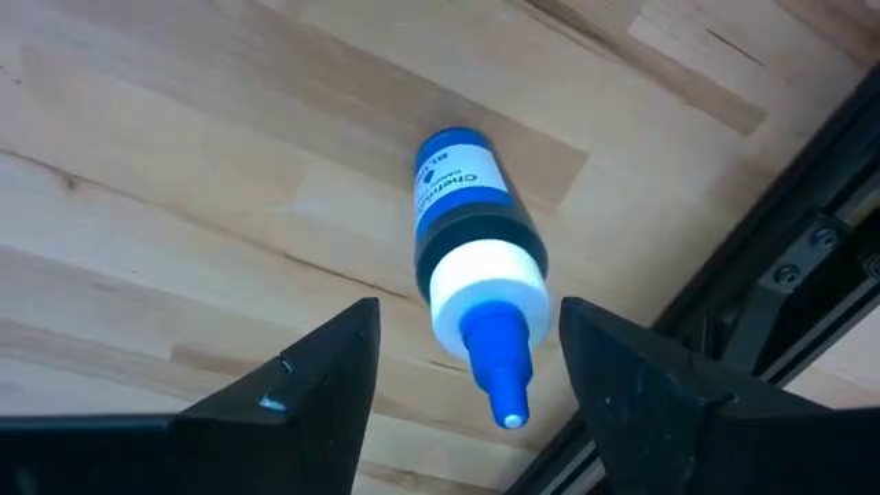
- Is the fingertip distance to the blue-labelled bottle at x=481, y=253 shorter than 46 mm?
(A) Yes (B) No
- (A)
